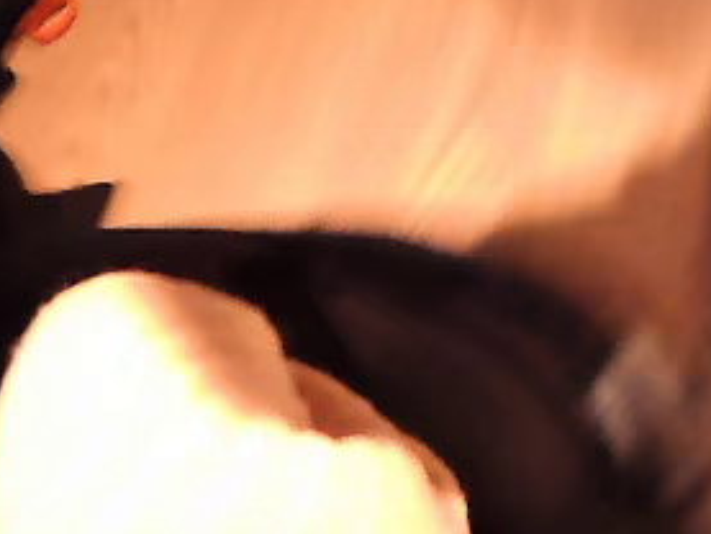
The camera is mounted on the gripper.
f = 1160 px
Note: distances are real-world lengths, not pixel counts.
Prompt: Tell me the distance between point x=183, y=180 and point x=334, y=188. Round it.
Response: 8 centimeters.

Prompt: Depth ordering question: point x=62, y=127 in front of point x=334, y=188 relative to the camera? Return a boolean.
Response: False

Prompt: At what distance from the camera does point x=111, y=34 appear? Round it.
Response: 59 centimeters.

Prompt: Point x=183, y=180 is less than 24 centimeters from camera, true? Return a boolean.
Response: False

